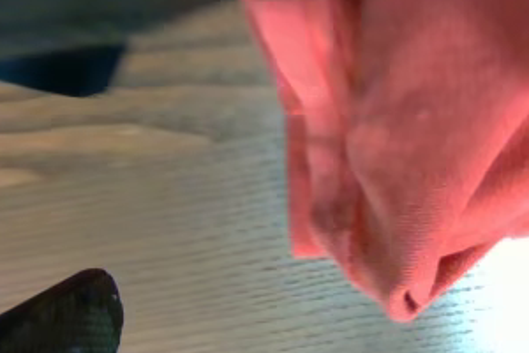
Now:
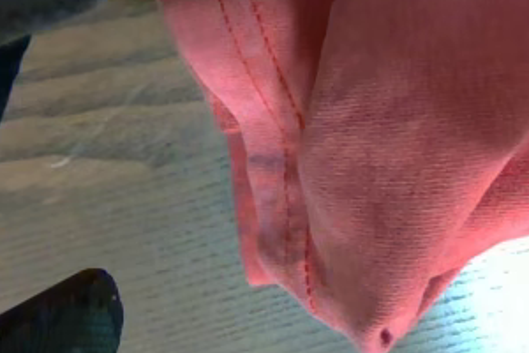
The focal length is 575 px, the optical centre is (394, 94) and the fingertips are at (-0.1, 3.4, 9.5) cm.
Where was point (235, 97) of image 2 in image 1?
[304, 84]
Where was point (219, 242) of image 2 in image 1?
[266, 215]
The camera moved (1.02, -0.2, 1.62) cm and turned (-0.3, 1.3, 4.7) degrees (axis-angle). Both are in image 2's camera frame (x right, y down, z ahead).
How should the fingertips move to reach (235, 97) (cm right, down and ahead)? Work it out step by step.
Match in image 1: (304, 84)
Lens distortion: small
Corrected for the turn = (304, 84) rotated by (0.3, -1.3, -4.7) degrees = (290, 89)
Shift in x = 290 - 235 = 55 px
Pixels from centre = 290 - 394 = -104 px
Depth = (focal length × move right - pixels from centre × move ahead) / shift = (575 × 1.02 - (-104) × 1.62) / 55 = (586.5 - (-168.48)) / 55 = 754.98 / 55 = 13.7 cm
Right of the camera = (x - centre x) × depth / focal length = (235 - 394) × 13.7 / 575 = -3.8 cm
Down from the camera = (y - centre y) × depth / focal length = (97 - 94) × 13.7 / 575 = 0.1 cm
Offset = (right, down, depth) - fingertips = (-3.8, 0.1, 13.7) - (-0.1, 3.4, 9.5) = (-3.7, -3.3, 4.2) cm
Between the fingers? no
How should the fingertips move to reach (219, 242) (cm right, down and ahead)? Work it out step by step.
Match in image 1: (266, 215)
Lens distortion: small
Corrected for the turn = (266, 215) rotated by (0.3, -1.3, -4.7) degrees = (263, 223)
Shift in x = 263 - 219 = 44 px
Pixels from centre = 263 - 394 = -131 px
Depth = (focal length × move right - pixels from centre × move ahead) / shift = (575 × 1.02 - (-131) × 1.62) / 44 = (586.5 - (-212.22)) / 44 = 798.72 / 44 = 18.2 cm
Right of the camera = (x - centre x) × depth / focal length = (219 - 394) × 18.2 / 575 = -5.5 cm
Down from the camera = (y - centre y) × depth / focal length = (242 - 94) × 18.2 / 575 = 4.7 cm
Offset = (right, down, depth) - fingertips = (-5.5, 4.7, 18.2) - (-0.1, 3.4, 9.5) = (-5.4, 1.3, 8.7) cm
Between the fingers? no
